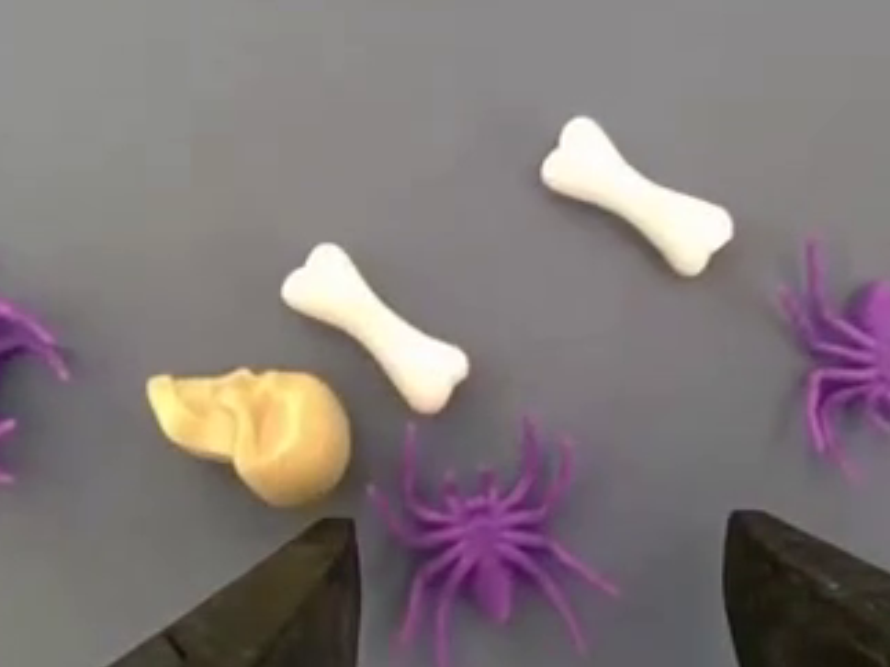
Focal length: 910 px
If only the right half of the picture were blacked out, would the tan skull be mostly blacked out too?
No
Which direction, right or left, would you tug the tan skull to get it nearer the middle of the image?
Right
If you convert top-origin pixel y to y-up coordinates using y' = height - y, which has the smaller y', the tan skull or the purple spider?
The purple spider
